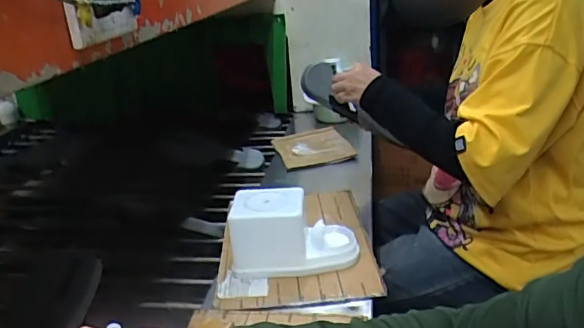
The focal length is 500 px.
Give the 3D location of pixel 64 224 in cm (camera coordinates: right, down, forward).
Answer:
(-45.7, 12.2, 101.1)

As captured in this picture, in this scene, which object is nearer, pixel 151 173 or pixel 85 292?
pixel 85 292

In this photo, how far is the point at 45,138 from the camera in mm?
1786

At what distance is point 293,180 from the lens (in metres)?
1.135

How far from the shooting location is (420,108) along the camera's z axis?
2.605ft

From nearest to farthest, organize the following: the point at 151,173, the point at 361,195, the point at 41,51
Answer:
the point at 41,51 < the point at 361,195 < the point at 151,173

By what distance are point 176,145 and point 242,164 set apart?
0.176 metres

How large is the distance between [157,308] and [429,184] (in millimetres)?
592

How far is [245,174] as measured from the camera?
4.218ft

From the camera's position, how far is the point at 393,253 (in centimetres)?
96.2

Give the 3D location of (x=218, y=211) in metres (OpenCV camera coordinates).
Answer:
(-0.162, 0.105, 1.109)

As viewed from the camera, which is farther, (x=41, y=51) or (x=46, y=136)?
(x=46, y=136)

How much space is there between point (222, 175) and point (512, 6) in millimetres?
778

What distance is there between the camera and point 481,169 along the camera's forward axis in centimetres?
72.5

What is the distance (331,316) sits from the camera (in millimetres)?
666

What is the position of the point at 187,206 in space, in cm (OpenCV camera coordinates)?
(-23.3, 9.6, 112.4)

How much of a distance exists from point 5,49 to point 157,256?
0.585m

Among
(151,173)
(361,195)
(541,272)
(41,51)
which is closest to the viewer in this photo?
(41,51)

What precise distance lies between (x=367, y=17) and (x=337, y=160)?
835 mm

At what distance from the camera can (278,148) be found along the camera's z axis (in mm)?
1287

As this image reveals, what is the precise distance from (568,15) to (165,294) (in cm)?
74.0

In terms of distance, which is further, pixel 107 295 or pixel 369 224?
pixel 369 224

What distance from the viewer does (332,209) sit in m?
0.994
